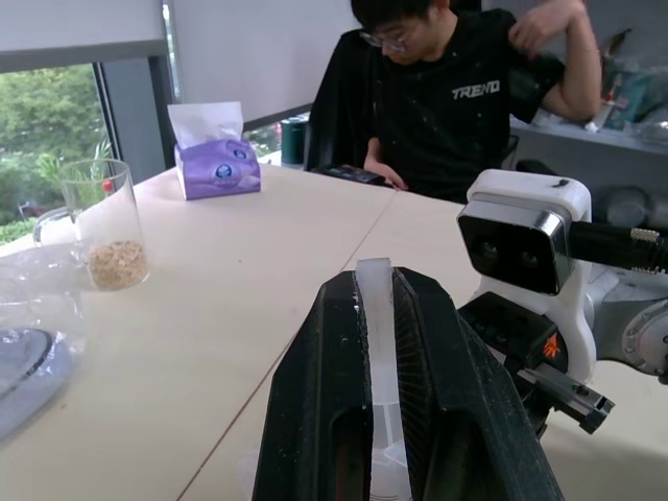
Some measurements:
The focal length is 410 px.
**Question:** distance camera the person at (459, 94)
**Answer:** approximately 95.0 cm

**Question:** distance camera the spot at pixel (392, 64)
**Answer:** approximately 100.0 cm

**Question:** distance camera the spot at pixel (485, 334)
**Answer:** approximately 17.7 cm

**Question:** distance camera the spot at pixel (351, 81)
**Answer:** approximately 114.9 cm

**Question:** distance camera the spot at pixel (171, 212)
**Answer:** approximately 56.7 cm

